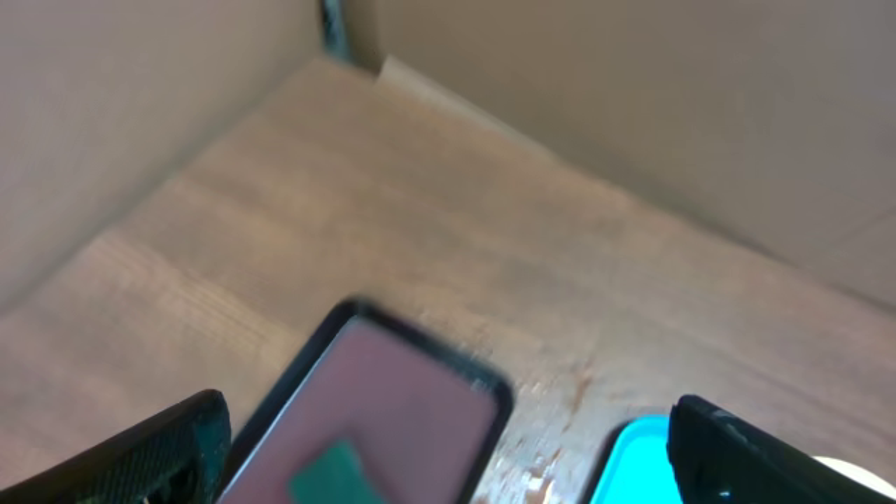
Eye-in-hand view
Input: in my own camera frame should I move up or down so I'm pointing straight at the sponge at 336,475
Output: Down.
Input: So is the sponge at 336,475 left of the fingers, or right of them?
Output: Left.
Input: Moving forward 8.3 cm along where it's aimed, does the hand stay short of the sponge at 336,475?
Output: Yes.
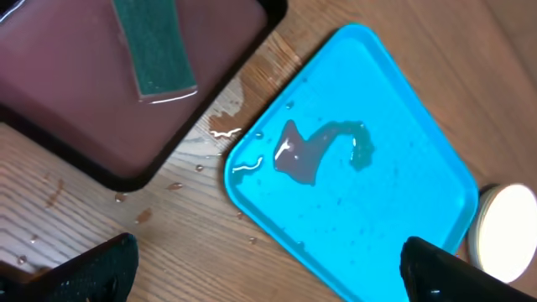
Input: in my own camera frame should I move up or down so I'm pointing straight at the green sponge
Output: Up.
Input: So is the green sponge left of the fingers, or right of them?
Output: Left.
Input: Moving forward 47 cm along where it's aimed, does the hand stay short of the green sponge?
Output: No.
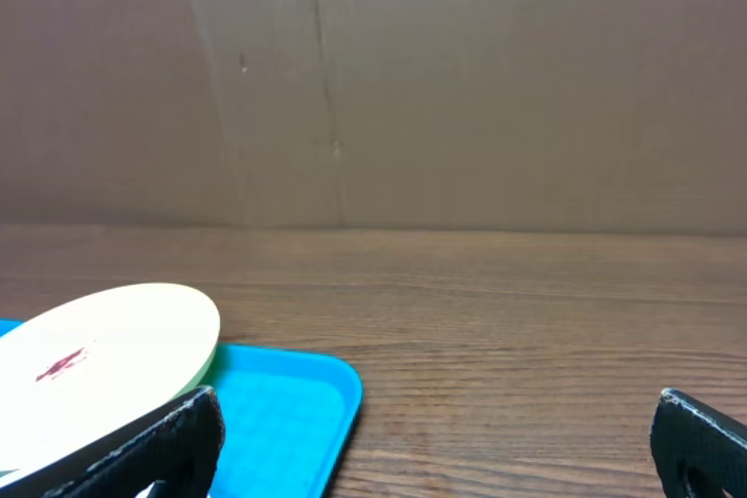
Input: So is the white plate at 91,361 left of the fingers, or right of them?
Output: Left.
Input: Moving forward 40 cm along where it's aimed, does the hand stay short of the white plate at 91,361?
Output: No.
